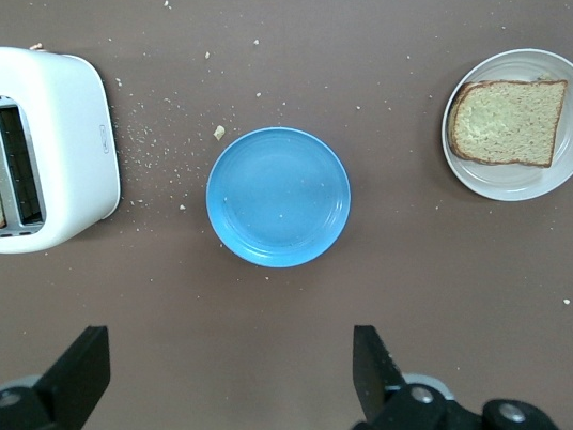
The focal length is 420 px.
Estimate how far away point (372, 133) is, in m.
0.571
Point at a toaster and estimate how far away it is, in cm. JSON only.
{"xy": [37, 101], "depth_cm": 42.4}
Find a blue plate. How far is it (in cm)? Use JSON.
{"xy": [278, 192], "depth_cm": 58.7}
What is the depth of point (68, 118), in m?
0.463
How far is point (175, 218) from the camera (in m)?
0.608
